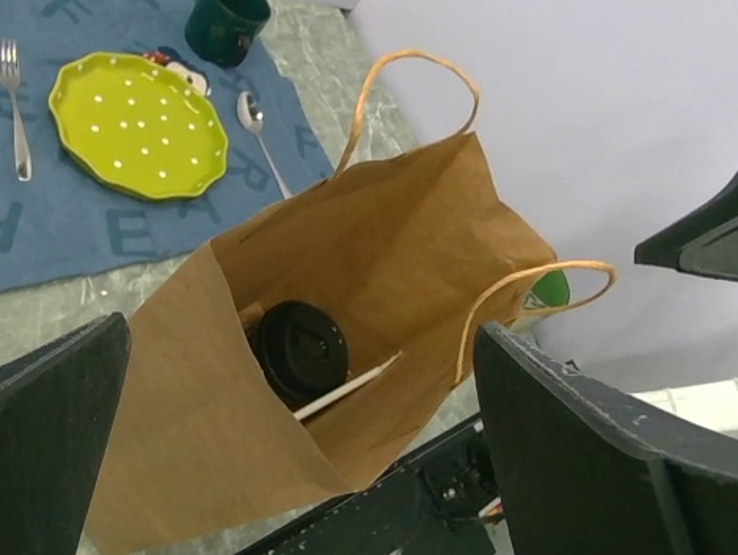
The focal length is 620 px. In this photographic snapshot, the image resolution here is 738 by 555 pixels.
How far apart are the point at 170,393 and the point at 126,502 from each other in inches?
4.92

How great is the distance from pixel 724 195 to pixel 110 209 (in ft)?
1.722

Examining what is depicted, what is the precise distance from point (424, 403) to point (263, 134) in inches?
21.21

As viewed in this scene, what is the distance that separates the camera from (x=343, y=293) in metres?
0.538

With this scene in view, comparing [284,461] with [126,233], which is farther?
[126,233]

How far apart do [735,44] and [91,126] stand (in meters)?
0.737

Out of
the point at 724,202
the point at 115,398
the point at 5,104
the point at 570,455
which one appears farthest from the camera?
the point at 5,104

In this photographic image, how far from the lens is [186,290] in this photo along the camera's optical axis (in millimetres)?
268

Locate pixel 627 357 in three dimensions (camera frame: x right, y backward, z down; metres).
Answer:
(0.366, -0.905, 0.114)

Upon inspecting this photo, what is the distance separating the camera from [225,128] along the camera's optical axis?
742 mm

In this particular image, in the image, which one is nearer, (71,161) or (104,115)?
(71,161)

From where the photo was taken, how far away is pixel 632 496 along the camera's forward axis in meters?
0.076

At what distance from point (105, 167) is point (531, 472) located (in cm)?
59.2

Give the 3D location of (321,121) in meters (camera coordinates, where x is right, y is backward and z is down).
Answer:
(-0.069, -0.874, -0.223)

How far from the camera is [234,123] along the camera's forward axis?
75.6 cm

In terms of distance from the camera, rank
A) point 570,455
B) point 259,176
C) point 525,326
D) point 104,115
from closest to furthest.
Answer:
point 570,455
point 104,115
point 259,176
point 525,326

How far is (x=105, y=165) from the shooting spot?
0.604 m

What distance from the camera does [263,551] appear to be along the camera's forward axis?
1.737 ft

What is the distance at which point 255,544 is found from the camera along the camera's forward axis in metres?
0.529

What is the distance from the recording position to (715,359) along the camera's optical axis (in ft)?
2.716

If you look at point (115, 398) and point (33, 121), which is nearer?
point (115, 398)

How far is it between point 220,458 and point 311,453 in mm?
66

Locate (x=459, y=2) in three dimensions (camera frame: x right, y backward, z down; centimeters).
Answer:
(14.1, -95.9, -43.0)
